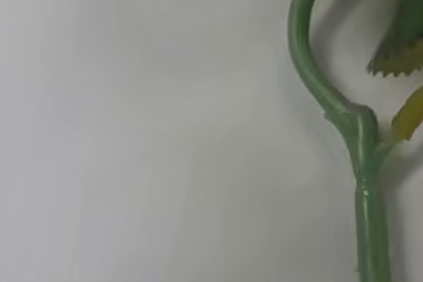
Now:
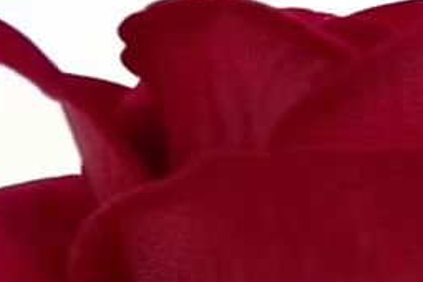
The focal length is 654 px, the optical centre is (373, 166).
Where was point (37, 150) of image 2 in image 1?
out of view
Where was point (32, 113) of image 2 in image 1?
out of view
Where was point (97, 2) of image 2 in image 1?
out of view
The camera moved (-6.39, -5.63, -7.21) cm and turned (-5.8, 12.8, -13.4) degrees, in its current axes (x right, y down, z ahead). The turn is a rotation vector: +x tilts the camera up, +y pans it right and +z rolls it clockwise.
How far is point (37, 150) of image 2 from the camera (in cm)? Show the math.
Match in image 1: out of view, so can't triangulate
Depth by eye: about 18.1 cm
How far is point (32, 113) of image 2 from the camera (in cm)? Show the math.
Match in image 1: out of view, so can't triangulate
Depth by eye: about 18.2 cm
